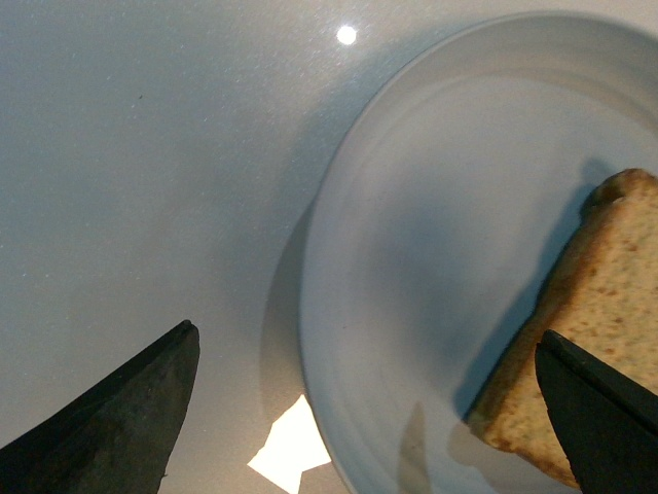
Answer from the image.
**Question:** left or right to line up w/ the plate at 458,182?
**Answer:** Right, no doubt.

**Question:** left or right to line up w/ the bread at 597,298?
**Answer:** Right, no doubt.

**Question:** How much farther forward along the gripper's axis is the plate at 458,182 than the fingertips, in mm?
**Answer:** 67 millimetres in the pointing direction.

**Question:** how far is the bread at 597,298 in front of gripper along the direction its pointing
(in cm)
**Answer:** Roughly 3.5 centimetres.

